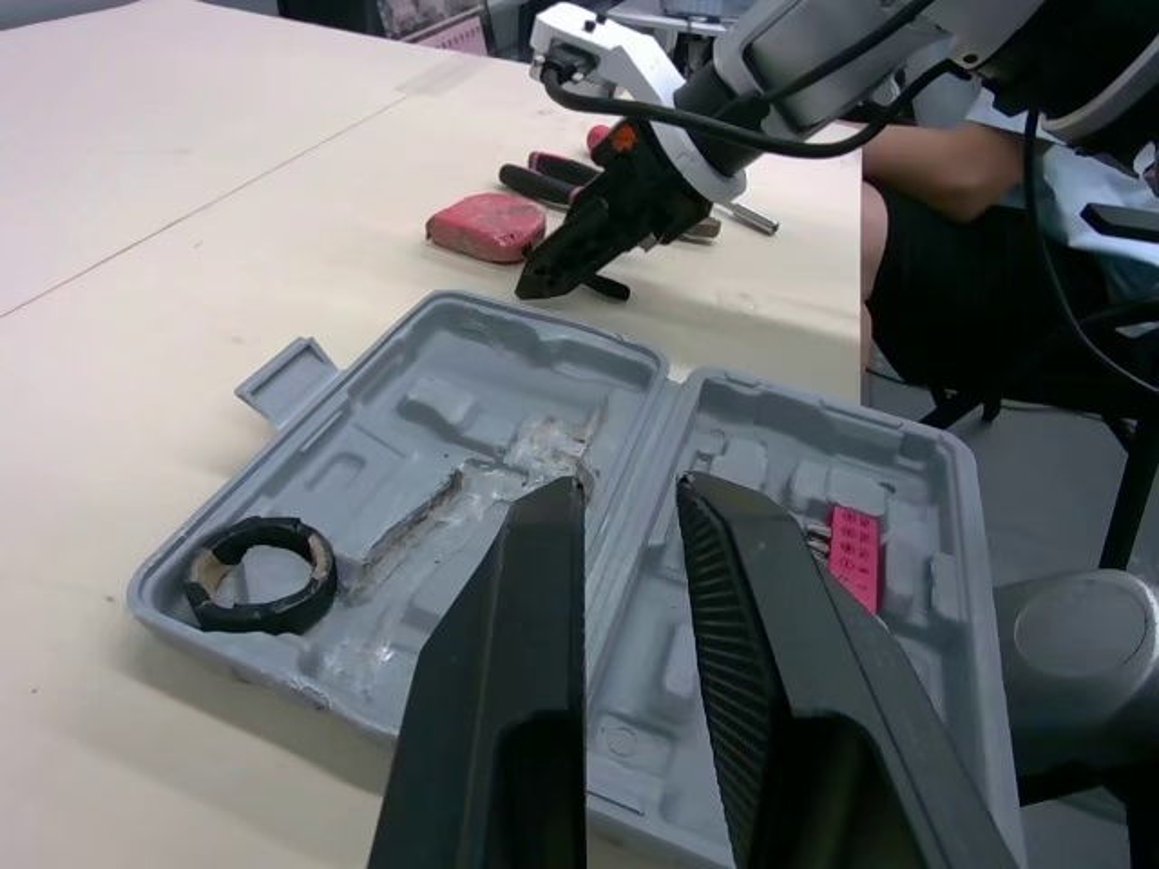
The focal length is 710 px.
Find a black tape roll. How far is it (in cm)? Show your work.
Position in the image: (292, 614)
Opposite edges: (187, 572), (336, 577)
Size in the image = sqrt((336 - 187)^2 + (577 - 572)^2) = 149 px
Actual size: about 4.3 cm
Distance from the camera = focal length * actual size / size in the image = 710 * 4.3 / 149 = 20.5 cm
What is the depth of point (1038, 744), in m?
0.327
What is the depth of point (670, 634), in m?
0.218
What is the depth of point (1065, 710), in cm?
31.7
